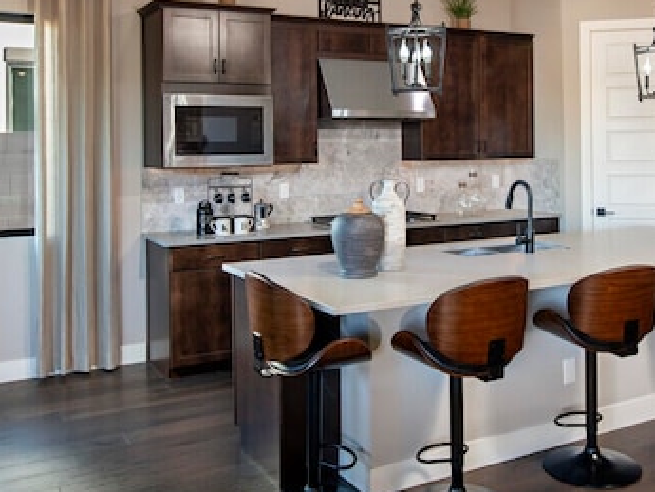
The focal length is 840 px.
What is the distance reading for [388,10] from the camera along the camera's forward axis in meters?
6.42

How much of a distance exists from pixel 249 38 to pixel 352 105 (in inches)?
32.3

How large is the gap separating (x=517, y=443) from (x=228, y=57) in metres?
3.10

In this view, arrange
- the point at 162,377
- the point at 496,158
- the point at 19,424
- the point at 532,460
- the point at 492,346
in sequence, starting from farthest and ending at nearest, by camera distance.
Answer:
1. the point at 496,158
2. the point at 162,377
3. the point at 19,424
4. the point at 532,460
5. the point at 492,346

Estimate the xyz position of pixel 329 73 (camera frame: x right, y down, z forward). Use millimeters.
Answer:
(16, -1198, 5842)

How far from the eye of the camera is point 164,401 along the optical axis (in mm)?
4807

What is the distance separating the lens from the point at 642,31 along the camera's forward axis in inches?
245

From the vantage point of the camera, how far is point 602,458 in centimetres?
352

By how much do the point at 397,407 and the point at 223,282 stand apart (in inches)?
86.2

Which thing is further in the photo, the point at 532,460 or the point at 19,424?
the point at 19,424

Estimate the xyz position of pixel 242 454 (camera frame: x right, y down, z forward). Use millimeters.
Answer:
(-379, 941, 3887)

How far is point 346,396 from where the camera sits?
3.49 m

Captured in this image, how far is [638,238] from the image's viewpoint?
4.45 meters

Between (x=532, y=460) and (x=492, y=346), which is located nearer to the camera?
(x=492, y=346)

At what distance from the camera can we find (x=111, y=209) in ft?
18.1

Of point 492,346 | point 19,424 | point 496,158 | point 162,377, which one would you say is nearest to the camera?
point 492,346

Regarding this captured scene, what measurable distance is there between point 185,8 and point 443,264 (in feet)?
8.67

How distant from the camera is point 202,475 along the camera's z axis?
145 inches

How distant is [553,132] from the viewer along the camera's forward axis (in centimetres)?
662

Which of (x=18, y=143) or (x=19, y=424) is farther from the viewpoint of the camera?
(x=18, y=143)

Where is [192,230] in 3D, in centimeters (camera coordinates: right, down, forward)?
(-91, -11, 586)

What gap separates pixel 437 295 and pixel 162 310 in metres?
2.77

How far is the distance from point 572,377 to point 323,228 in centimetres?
241
